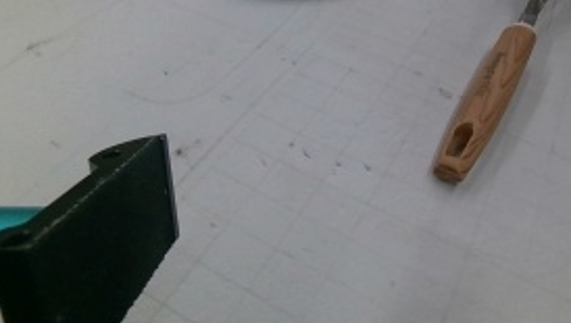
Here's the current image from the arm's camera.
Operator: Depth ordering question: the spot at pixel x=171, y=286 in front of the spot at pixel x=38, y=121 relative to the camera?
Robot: Yes.
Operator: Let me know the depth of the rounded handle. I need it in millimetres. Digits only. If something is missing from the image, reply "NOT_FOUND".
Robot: 219
